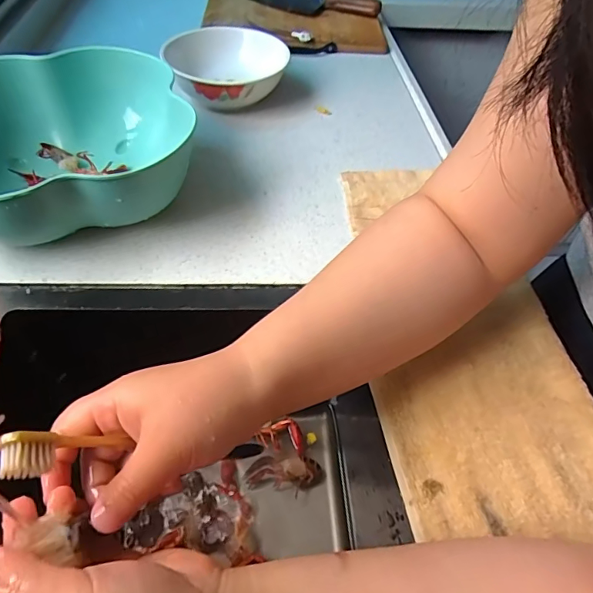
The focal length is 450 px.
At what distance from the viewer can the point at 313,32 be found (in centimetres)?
71.8

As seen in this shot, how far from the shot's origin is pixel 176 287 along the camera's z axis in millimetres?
399

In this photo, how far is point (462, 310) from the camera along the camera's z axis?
31.7 centimetres

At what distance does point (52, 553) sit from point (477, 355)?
313mm

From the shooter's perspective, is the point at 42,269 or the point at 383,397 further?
the point at 42,269

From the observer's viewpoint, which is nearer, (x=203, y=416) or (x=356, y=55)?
(x=203, y=416)

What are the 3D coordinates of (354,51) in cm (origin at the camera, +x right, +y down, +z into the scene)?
(9.4, -40.1, 73.0)

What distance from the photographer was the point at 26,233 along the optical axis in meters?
0.361

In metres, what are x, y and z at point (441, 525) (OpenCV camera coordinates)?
(0.089, 0.142, 0.296)

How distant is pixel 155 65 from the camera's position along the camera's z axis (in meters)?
0.461

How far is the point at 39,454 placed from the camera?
0.191 meters

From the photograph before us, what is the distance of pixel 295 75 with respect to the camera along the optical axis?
25.96 inches

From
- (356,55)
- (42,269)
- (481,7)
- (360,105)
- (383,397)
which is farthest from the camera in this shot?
(481,7)

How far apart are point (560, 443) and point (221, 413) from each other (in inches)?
9.74

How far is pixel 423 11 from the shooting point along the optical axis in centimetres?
98.0

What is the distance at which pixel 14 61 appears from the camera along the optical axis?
1.439 ft

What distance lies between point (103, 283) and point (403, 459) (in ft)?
0.927

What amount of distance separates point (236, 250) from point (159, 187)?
0.093m

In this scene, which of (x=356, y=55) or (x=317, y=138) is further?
(x=356, y=55)

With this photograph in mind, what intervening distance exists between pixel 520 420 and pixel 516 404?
1.3 centimetres

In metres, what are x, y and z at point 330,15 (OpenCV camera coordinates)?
(0.057, -0.487, 0.770)

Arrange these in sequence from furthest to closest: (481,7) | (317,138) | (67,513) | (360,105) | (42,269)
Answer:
(481,7) > (360,105) > (317,138) > (42,269) > (67,513)

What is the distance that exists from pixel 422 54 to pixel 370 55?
32.6 cm
